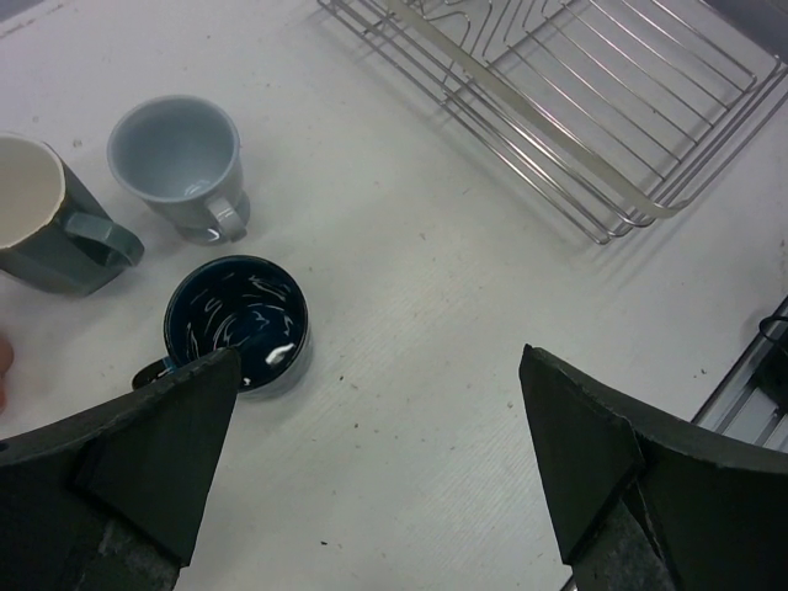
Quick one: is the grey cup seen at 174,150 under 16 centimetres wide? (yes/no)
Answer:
Yes.
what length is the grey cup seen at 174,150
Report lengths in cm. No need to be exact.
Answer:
11 centimetres.
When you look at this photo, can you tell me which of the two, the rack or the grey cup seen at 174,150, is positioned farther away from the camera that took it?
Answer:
The rack.
